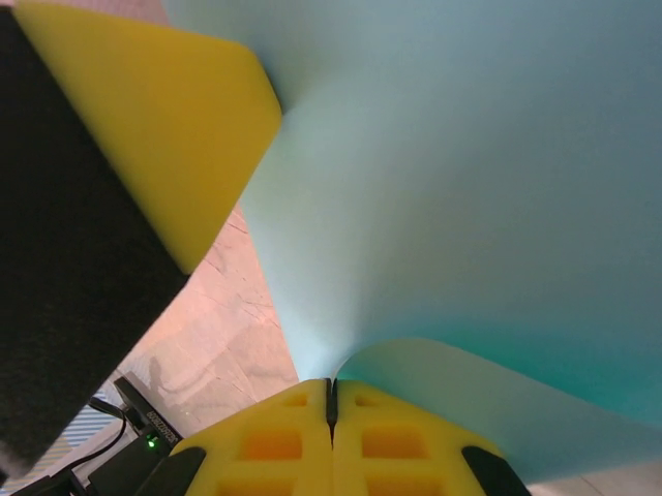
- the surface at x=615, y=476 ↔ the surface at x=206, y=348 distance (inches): 6.1
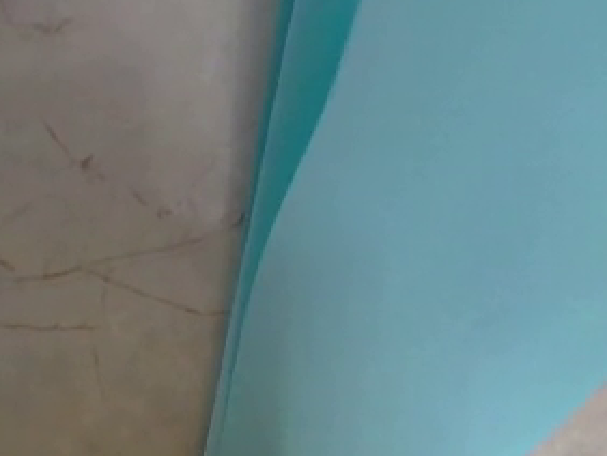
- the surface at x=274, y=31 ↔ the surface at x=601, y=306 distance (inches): 2.1
